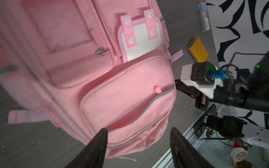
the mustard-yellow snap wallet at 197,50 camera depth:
43.4 centimeters.
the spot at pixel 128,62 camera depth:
20.1 centimeters.
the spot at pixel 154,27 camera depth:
21.6 centimeters.
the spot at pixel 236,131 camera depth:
35.6 centimeters.
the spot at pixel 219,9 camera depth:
50.9 centimeters.
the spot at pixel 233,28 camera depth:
49.9 centimeters.
